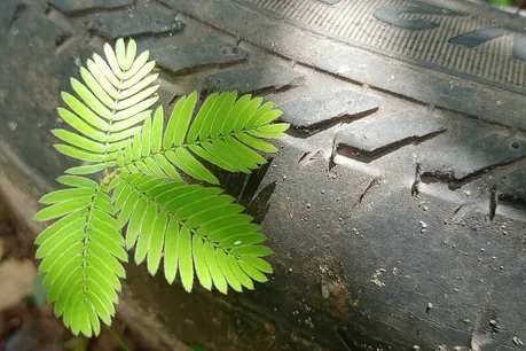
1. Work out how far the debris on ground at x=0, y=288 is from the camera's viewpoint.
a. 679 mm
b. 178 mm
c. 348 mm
c. 348 mm
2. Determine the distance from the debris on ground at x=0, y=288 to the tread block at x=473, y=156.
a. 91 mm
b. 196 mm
b. 196 mm
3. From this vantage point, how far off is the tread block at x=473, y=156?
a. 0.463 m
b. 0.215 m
b. 0.215 m
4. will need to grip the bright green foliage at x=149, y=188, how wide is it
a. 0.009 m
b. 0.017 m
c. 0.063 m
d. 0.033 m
c. 0.063 m
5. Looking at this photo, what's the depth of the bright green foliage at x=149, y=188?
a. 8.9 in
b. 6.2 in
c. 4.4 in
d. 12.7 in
a. 8.9 in
